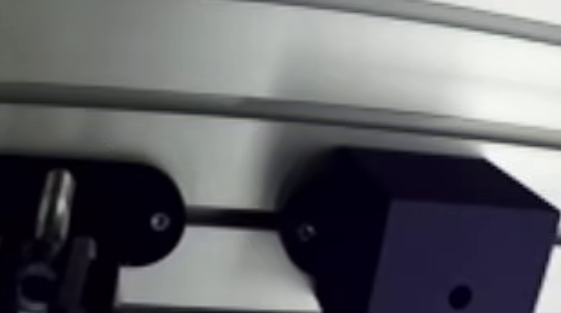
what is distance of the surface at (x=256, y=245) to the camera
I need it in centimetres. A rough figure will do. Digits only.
31
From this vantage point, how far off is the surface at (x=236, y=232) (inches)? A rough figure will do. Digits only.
12
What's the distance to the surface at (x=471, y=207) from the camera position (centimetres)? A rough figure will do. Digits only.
25
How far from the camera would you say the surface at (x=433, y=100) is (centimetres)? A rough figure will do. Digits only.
31
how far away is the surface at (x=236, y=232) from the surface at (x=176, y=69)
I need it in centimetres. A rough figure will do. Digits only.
8
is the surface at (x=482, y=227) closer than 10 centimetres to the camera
No.
